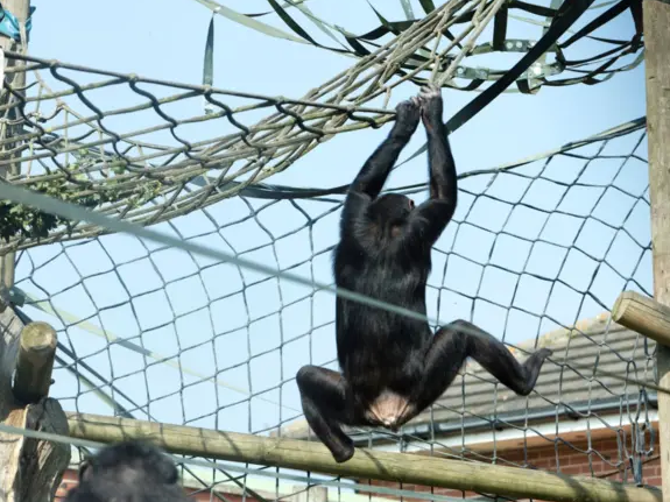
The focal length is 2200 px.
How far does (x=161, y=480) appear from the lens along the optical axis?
5.51m

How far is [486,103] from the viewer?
9.72 m

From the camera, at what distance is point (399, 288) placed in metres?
9.19

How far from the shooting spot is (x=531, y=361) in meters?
9.69

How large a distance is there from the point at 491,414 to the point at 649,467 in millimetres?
1635

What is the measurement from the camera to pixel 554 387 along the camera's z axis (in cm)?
1690

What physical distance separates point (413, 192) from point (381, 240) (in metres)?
1.55

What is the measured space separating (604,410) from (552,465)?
2.01 meters

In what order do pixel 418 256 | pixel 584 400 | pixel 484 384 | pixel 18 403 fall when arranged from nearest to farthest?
pixel 18 403 → pixel 418 256 → pixel 584 400 → pixel 484 384

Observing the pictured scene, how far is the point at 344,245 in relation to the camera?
9.55 m

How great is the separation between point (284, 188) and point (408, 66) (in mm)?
842

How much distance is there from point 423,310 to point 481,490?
32.8 inches

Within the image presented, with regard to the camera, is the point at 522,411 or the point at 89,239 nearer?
the point at 89,239

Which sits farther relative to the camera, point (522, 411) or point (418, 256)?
point (522, 411)

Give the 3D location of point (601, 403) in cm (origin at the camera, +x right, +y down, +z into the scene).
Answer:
(171, 98, 1409)

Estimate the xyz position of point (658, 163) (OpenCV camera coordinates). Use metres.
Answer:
(1.32, -0.36, 8.99)

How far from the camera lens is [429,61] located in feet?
29.1

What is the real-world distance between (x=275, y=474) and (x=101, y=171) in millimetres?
2421

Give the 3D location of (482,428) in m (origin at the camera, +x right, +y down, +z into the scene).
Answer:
(1.05, 1.25, 15.56)

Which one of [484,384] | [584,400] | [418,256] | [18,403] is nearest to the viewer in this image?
[18,403]

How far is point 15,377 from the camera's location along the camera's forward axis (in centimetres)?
786

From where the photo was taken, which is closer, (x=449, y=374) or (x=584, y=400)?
(x=449, y=374)

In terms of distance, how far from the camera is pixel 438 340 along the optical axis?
30.4 feet
